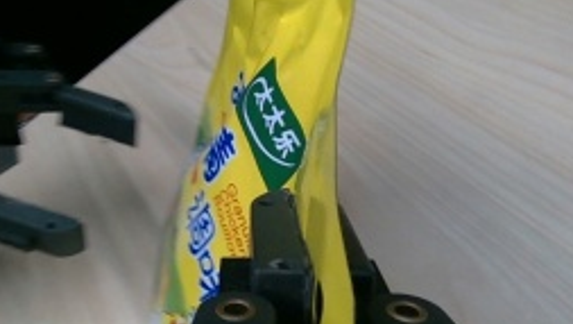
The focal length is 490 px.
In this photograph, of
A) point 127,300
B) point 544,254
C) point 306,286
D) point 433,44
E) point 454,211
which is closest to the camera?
point 306,286

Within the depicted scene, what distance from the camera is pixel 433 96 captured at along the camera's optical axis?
0.908 ft

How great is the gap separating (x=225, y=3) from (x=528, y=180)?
26.9cm

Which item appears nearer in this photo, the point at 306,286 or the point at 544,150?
the point at 306,286

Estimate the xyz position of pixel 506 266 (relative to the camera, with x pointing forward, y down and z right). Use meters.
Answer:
(0.212, 0.044, 0.091)

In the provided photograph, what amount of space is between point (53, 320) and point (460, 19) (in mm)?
298

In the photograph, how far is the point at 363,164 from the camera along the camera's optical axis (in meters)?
0.266

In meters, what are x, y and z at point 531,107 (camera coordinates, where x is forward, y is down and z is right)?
(0.253, -0.026, 0.118)

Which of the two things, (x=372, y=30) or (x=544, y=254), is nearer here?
(x=544, y=254)

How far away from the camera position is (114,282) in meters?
0.275

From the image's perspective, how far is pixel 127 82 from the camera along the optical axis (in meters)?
0.386

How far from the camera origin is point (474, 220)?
22.8 cm

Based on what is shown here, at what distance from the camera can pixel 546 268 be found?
0.678 ft

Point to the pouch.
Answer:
(272, 134)

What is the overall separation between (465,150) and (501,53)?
0.066 m

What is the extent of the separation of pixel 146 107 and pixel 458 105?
214mm

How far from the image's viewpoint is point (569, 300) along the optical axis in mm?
197

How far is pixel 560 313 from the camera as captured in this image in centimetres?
19.5
